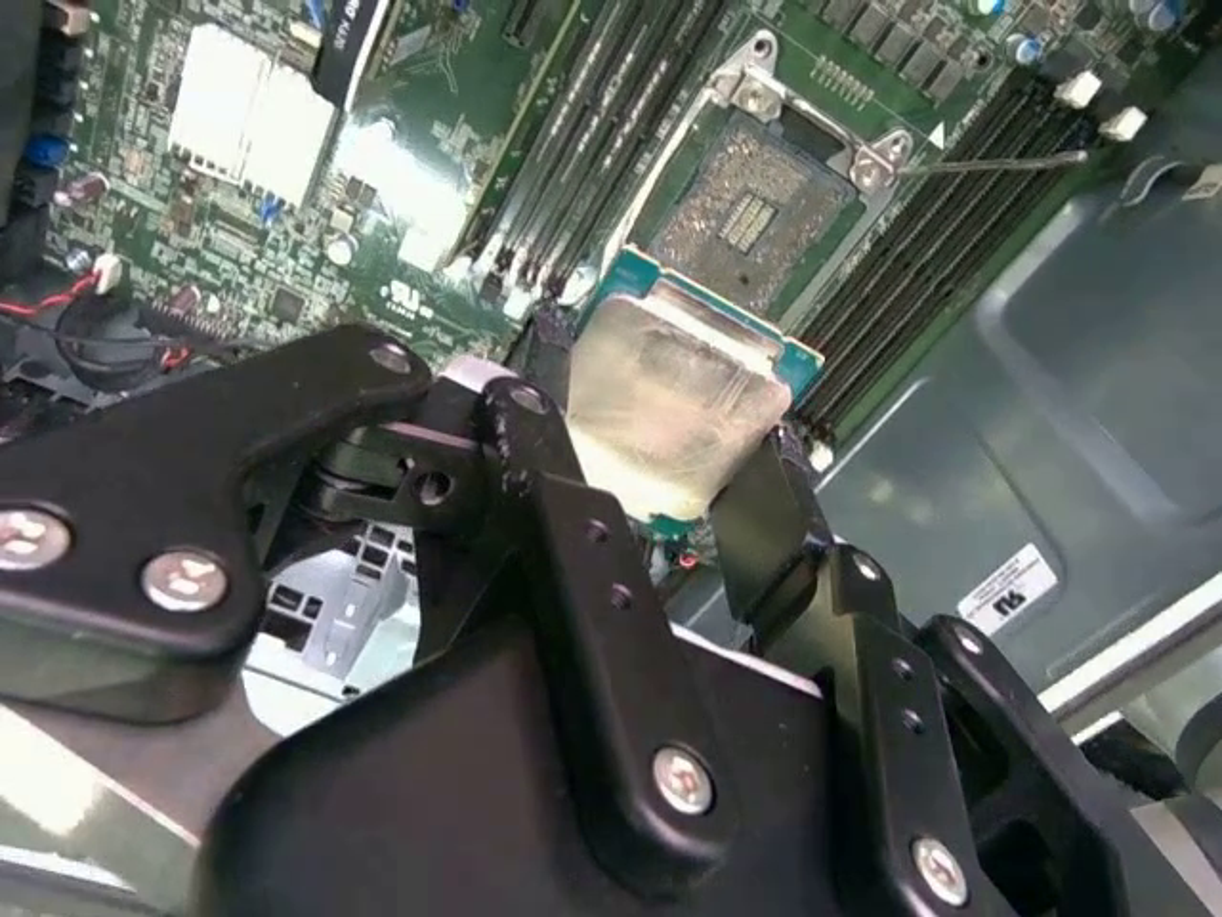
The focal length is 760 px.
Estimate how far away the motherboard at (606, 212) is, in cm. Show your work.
Real size ≈ 34.8 cm
Opposite edges: (54, 212), (1047, 212)
Size in the image = 1047 − 54 = 993 px
Depth = focal length × real size / size in the image = 760 × 34.8 / 993 = 26.6 cm
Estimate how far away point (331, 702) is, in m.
0.295
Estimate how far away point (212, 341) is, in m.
0.290
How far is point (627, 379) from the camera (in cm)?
14.0
